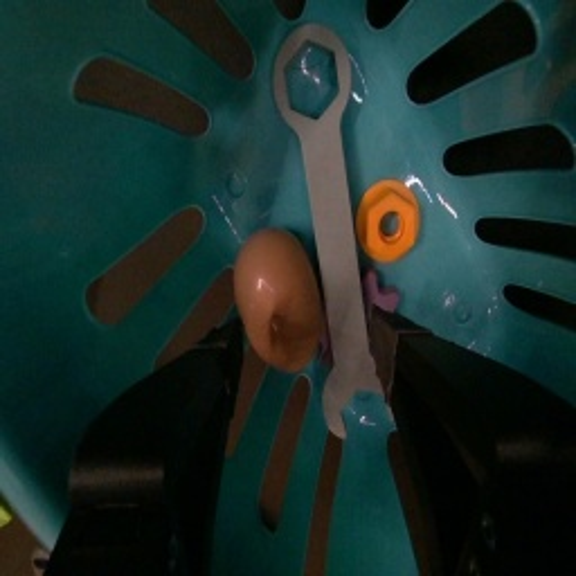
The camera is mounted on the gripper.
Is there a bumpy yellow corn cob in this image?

No.

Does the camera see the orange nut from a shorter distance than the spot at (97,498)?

No.

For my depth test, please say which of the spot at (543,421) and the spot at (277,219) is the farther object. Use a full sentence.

Comparing the spot at (543,421) with the spot at (277,219), the object at greater depth is the spot at (277,219).

